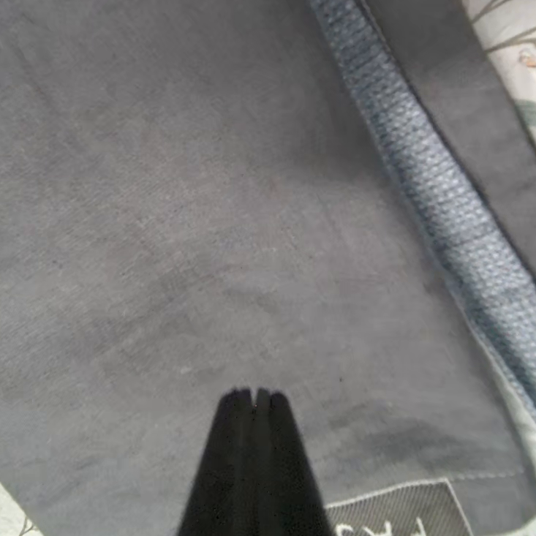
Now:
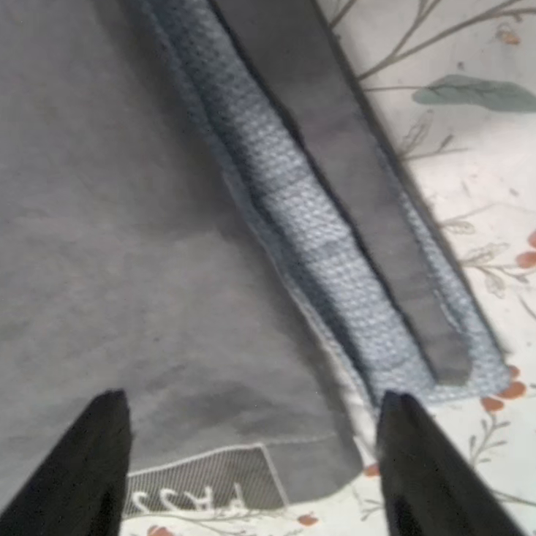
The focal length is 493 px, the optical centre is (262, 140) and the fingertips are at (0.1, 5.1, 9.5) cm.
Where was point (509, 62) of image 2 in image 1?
[529, 83]
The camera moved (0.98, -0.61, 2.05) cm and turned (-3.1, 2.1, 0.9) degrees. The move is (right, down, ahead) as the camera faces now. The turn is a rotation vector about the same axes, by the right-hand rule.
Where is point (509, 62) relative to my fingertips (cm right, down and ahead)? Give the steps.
Same point in image 1: (529, 83)
Lens distortion: small
Without the rotation = (529, 83) rotated by (3.1, -2.1, -0.9) degrees = (507, 53)
Shift in y = 53 - 62 = -9 px, too small to triangulate
Depth: about 11.9 cm
Right of the camera = (x - centre x) * depth / focal length = (509 - 262) * 11.9 / 493 = 6.0 cm
Down from the camera = (y - centre y) * depth / focal length = (62 - 140) * 11.9 / 493 = -1.9 cm
Offset = (right, down, depth) - fingertips = (6.0, -1.9, 11.9) - (0.1, 5.1, 9.5) = (5.9, -7.0, 2.4) cm
Between the fingers? no
